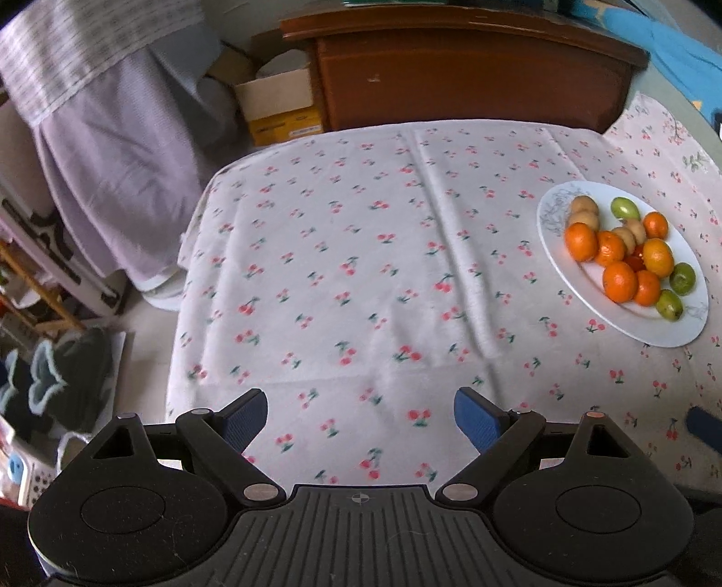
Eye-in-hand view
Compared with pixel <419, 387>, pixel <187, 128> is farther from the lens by 22.0 cm.
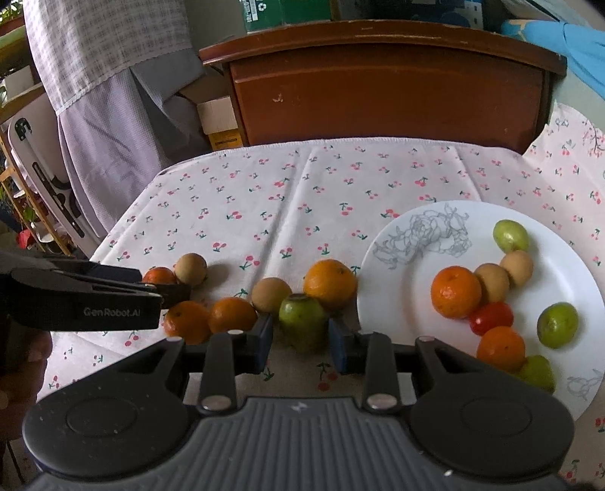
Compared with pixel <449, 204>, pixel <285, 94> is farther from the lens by 11.1 cm.
